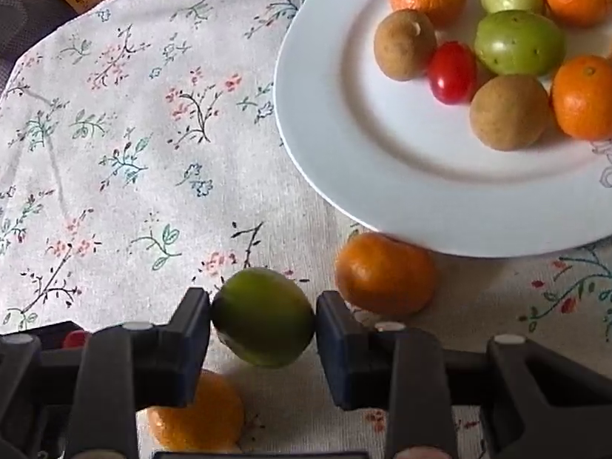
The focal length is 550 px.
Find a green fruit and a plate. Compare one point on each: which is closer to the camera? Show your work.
Green fruit: at (263, 327), depth ≈ 13.5 cm
Plate: at (341, 149), depth ≈ 21.3 cm
Comparison: 13.5 < 21.3
Closer: green fruit
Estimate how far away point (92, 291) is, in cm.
26.2
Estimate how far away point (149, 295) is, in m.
0.243
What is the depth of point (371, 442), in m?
0.161
